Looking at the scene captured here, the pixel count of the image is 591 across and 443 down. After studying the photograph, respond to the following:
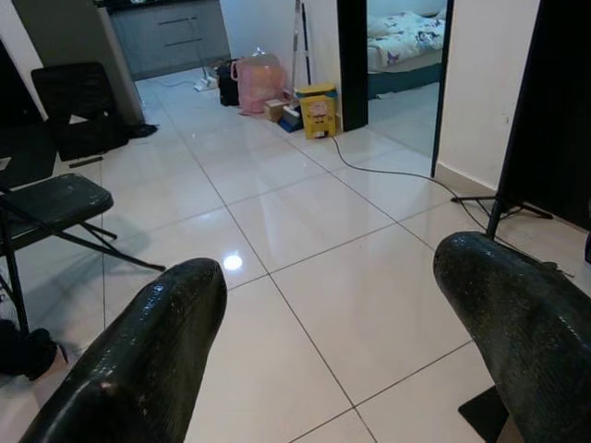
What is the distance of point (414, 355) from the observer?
3.018ft

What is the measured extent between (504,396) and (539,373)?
16mm

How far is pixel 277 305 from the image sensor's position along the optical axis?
1.083 meters

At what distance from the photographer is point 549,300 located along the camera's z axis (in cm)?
6.6

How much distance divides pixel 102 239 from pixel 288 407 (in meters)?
0.799

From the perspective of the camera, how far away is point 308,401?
33.94 inches

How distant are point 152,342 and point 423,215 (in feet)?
4.485

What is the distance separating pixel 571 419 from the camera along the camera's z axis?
61mm

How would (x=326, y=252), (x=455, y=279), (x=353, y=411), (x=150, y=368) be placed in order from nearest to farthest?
(x=150, y=368) → (x=455, y=279) → (x=353, y=411) → (x=326, y=252)

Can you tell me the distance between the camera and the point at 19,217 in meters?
0.924

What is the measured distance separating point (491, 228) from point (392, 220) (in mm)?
324

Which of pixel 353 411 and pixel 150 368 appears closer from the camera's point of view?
pixel 150 368

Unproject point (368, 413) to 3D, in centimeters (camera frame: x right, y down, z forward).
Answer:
(15.9, 42.4, 82.9)

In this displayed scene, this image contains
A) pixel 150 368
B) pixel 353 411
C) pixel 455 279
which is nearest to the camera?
pixel 150 368

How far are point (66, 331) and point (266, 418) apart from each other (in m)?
0.655

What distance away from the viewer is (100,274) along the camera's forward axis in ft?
4.153

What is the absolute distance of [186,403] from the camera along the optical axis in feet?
0.243

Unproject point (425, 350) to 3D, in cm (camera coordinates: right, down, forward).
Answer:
(31.7, 31.6, 92.7)

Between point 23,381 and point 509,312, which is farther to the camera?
point 23,381

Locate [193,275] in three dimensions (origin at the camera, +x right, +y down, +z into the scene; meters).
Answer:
(-0.024, 0.012, 0.086)

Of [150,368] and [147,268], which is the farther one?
[147,268]

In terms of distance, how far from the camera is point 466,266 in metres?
0.088

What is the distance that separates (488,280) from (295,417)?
34.14 inches
